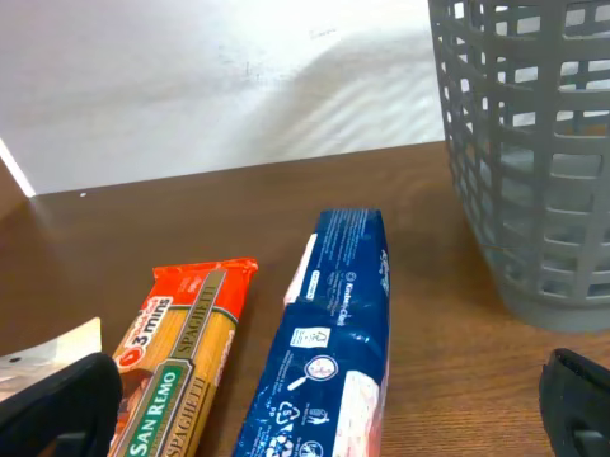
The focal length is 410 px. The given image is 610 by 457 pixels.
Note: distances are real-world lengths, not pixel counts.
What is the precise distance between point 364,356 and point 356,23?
0.45 meters

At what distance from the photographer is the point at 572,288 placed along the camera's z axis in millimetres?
251

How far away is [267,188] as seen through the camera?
0.57m

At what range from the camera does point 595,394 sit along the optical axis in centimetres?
6.8

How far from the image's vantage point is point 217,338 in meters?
0.32

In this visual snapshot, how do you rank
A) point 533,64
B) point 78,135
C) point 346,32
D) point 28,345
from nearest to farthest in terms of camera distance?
point 533,64
point 28,345
point 346,32
point 78,135

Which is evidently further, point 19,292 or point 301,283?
point 19,292

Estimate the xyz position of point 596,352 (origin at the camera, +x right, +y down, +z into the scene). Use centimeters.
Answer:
(19.7, 8.4, 26.0)

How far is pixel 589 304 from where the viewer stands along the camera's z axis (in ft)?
0.84

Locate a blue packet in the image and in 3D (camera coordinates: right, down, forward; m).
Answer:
(322, 343), at (0.010, 0.064, 0.231)

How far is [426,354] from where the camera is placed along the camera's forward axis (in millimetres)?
292

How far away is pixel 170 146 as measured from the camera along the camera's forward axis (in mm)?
647

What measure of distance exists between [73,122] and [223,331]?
48.4cm

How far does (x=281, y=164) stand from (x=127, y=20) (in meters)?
0.27

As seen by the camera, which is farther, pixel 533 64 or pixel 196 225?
pixel 196 225

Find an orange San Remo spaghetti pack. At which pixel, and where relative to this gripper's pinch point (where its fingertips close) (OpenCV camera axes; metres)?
(176, 362), offset (-0.097, 0.060, 0.202)

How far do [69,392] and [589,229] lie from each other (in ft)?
0.81

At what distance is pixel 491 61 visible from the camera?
0.668ft

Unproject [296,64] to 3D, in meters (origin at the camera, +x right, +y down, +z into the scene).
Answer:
(-0.010, -0.222, 0.560)
